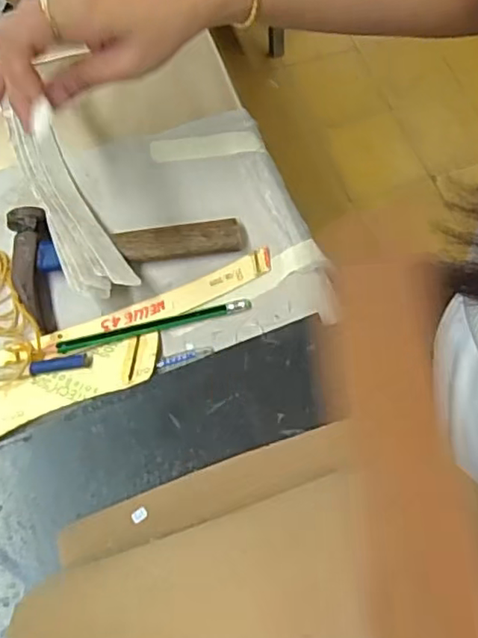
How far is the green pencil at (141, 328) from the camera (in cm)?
40.8
